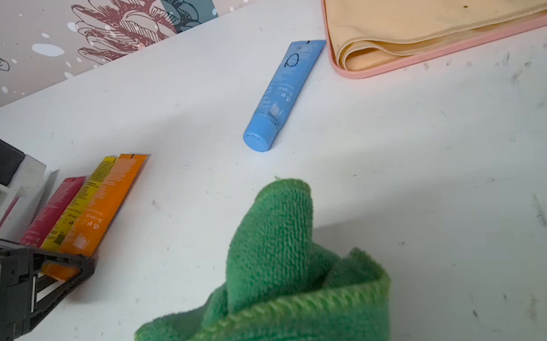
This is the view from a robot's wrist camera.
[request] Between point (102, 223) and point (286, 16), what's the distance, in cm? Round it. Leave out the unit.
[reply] 28
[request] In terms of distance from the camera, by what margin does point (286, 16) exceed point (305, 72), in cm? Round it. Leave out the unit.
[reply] 6
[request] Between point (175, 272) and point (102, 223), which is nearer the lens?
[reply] point (175, 272)
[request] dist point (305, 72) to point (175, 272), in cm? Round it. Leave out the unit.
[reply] 20
